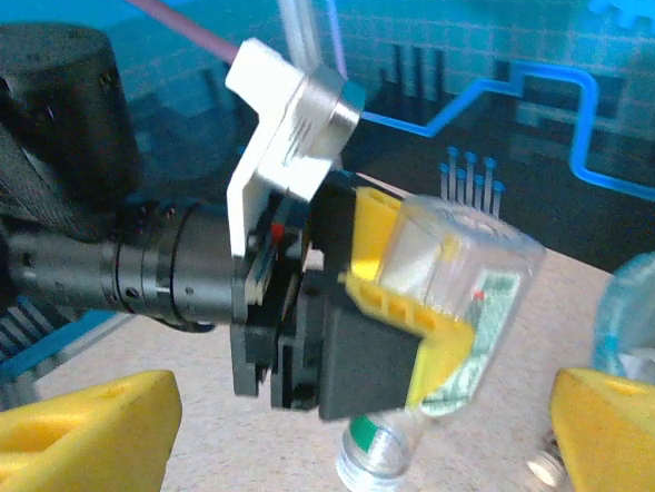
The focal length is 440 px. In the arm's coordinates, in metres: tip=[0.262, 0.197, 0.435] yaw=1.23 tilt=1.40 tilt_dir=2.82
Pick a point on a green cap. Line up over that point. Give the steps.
Green cap: at (374, 451)
Going straight down, the gripper lands: below the image
Gap right in the image ≈ -0.010 m
Gap up in the image ≈ 0.052 m
Image right, in the arm's axes = (cos(yaw), sin(yaw)) = (cos(1.23), sin(1.23)) = (0.334, 0.942)
Image up, in the arm's axes = (-sin(yaw), cos(yaw)) = (-0.942, 0.334)
Move = gap right · image right + gap up · image up = -0.010 · (0.334, 0.942) + 0.052 · (-0.942, 0.334) = (-0.052, 0.008) m
Target = tip + move = (0.262, 0.197) + (-0.052, 0.008) = (0.210, 0.205) m
Length of the move = √((-0.052)² + 0.008²) = 0.053 m
Lined up before the move (within 0.02 m)? 0.053 ≥ 0.02, so no
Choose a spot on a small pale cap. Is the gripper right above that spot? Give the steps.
Small pale cap: at (546, 468)
Going straight down, the gripper lands: below the image
Gap right in the image ≈ 0.139 m
Gap up in the image ≈ 0.155 m
Image right, in the arm's axes = (cos(yaw), sin(yaw)) = (cos(1.23), sin(1.23)) = (0.334, 0.942)
Image up, in the arm's axes = (-sin(yaw), cos(yaw)) = (-0.942, 0.334)
Move = gap right · image right + gap up · image up = 0.139 · (0.334, 0.942) + 0.155 · (-0.942, 0.334) = (-0.100, 0.183) m
Target = tip + move = (0.262, 0.197) + (-0.100, 0.183) = (0.162, 0.380) m
Length of the move = √((-0.100)² + 0.183²) = 0.209 m
Lined up (within 0.02 m)? 0.209 ≥ 0.02, so no
